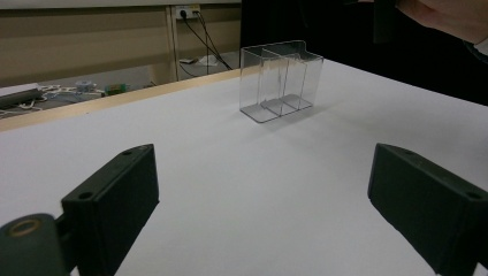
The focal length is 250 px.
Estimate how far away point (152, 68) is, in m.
2.078
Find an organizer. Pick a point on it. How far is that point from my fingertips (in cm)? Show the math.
Where the fingertips would meet: pixel (265, 154), depth ≈ 11.4 cm
Organizer: pixel (280, 68), depth ≈ 35.9 cm
Forward = object depth − fingertip depth = 35.9 − 11.4 = 24.5 cm
Right of the fingertips ≈ 4.3 cm
Down from the fingertips ≈ -10.8 cm
Straight-line distance = √(forward² + right² + down²) = √(24.5² + 4.3² + (-10.8)²) = 27.1 cm
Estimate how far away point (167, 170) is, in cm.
29.1
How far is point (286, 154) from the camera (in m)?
0.330
